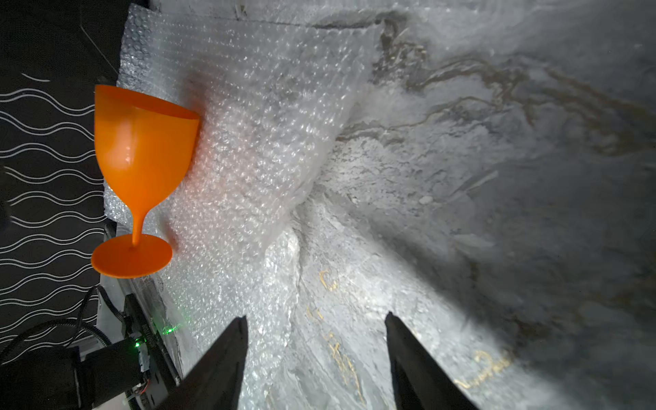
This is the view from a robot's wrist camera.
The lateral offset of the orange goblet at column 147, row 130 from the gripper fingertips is 14.8 cm to the left.
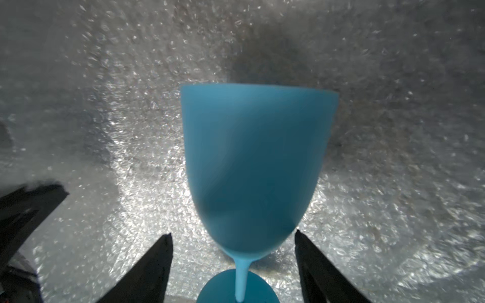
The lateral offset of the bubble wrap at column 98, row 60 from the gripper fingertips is 14.1 cm to the left.
